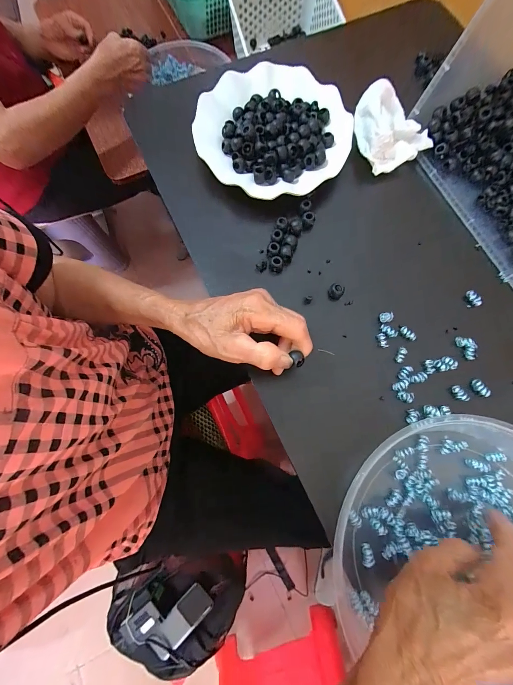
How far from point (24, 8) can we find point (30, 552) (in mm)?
2140

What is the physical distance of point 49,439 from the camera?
200mm

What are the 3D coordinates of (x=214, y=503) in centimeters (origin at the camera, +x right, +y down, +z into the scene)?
(-6.8, 26.0, 46.7)

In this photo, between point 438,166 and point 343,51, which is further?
point 343,51

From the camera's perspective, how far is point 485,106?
1.064 ft

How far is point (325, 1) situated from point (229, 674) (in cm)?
164.2

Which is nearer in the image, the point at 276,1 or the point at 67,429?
the point at 67,429

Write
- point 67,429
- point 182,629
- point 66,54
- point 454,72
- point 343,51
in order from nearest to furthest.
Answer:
point 67,429 → point 454,72 → point 343,51 → point 182,629 → point 66,54

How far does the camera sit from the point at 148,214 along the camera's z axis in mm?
1335

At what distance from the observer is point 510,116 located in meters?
0.322

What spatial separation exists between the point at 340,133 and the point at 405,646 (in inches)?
18.34

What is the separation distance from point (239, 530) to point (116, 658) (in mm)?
879

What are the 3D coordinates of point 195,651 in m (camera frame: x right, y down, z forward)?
(-0.118, 0.597, 0.558)

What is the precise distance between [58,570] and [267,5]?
37.98 inches

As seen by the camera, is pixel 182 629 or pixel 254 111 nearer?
pixel 254 111

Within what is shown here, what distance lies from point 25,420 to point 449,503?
348 mm

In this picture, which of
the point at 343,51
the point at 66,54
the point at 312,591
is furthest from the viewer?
the point at 312,591

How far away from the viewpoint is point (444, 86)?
30.9cm

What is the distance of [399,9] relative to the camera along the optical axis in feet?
1.300

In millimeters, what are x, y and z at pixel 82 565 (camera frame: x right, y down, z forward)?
(-146, 186, 241)

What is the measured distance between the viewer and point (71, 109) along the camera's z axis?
21.86 inches

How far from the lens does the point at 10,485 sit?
181 millimetres

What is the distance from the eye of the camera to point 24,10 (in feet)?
4.226
